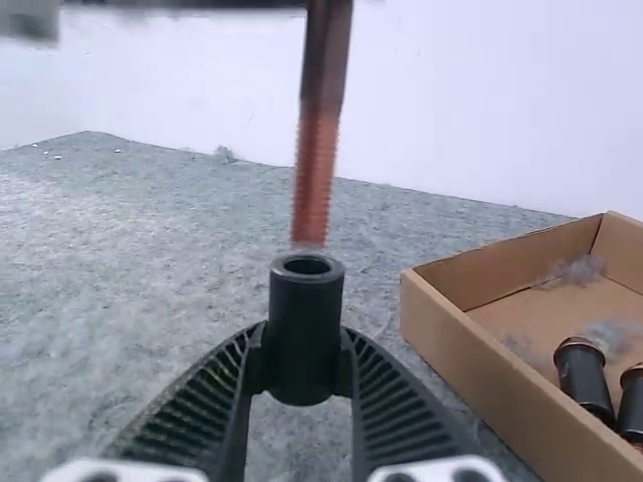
### Is the box at [472, 342] located more distant from the camera compared to the black sleeve at [303, 325]? Answer yes or no.
Yes.

### In this picture, how far from the camera is point [283, 19]? Give it in centimetres. Just the number.
43.1

### How far into the scene is point [642, 294], counting from the camera? Give it in centimetres. Just the number.
27.5

### How much depth separates point [467, 147] from point [93, 46]? Give it in centimetres. Just the number.
13.3

### Next: depth of point [475, 46] minus depth of point [572, 450]. Give it in centimetres. Just the number.
21.1

### Does point [440, 122] lie beyond 20 cm of the camera? Answer yes or no.
Yes.

